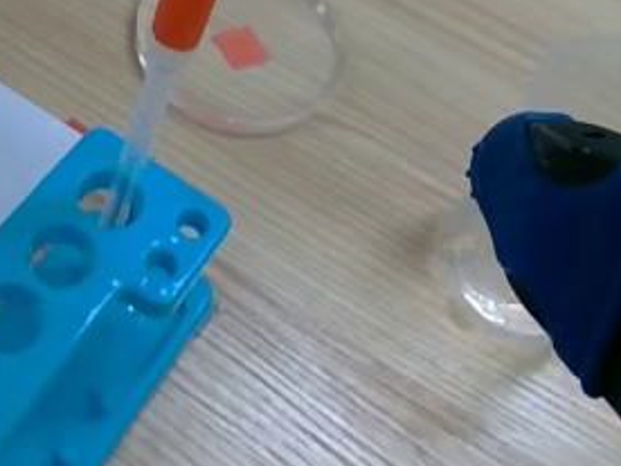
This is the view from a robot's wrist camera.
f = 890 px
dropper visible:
yes
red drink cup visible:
no
